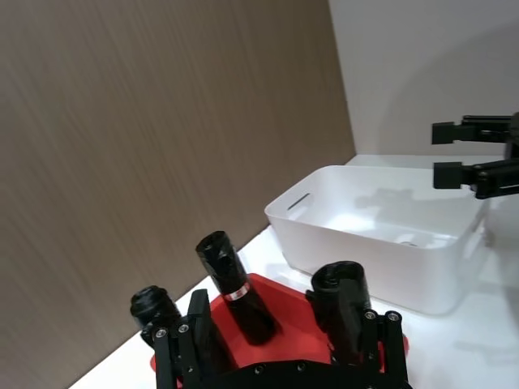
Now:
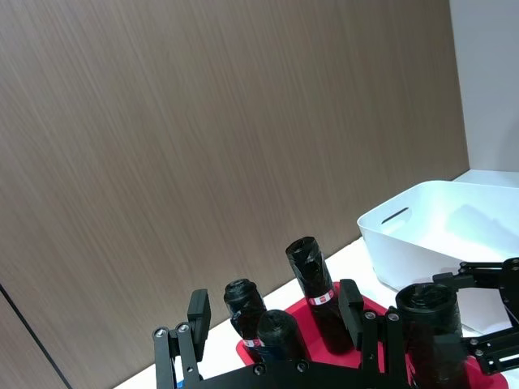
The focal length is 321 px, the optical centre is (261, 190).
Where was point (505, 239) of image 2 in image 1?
[390, 212]
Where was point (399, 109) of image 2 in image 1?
[294, 99]
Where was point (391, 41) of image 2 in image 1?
[282, 34]
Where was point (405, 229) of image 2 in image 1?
[309, 213]
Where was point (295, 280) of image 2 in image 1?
[208, 278]
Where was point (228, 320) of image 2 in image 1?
[137, 334]
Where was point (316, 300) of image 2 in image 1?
[233, 295]
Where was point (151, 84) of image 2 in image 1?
[10, 68]
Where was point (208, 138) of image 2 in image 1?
[95, 133]
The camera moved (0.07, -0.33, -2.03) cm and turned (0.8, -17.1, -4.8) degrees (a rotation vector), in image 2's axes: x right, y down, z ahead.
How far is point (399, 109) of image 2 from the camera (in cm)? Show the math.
Match in image 1: (294, 99)
Lens distortion: small
Without the rotation = (294, 99) rotated by (-0.8, 17.1, 4.8) degrees = (405, 104)
Parallax in x = 405 - 399 = 6 px, too small to triangulate
Depth ≈ 70.7 cm
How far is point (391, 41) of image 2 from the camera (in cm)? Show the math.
Match in image 1: (282, 34)
Lens distortion: small
Without the rotation = (282, 34) rotated by (-0.8, 17.1, 4.8) degrees = (397, 35)
Parallax in x = 397 - 391 = 6 px, too small to triangulate
Depth ≈ 67.2 cm
